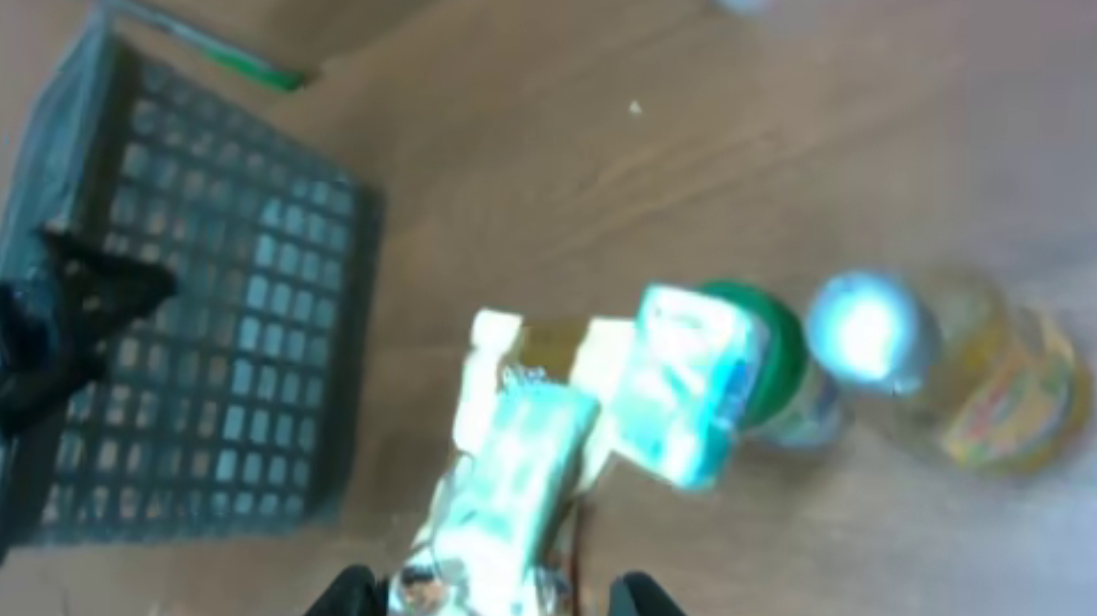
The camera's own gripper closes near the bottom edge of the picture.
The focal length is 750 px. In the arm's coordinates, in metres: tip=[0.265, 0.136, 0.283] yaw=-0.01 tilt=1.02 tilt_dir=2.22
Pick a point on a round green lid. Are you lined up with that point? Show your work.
Round green lid: pixel (787, 357)
Spot straight below the gripper: (1042, 587)
Gap right in the image ≈ -0.062 m
Gap up in the image ≈ 0.091 m
Image right, in the arm's axes = (cos(yaw), sin(yaw)) = (cos(-0.01), sin(-0.01)) = (1.000, -0.010)
Image up, in the arm's axes = (-sin(yaw), cos(yaw)) = (0.010, 1.000)
Move = gap right × image right + gap up × image up = -0.062 × (1.000, -0.010) + 0.091 × (0.010, 1.000) = (-0.061, 0.092) m
Goal = tip + move = (0.265, 0.136) + (-0.061, 0.092) = (0.204, 0.228) m
Distance to move = √((-0.061)² + 0.092²) = 0.110 m
Lined up (within 0.02 m)? 0.110 ≥ 0.02, so no
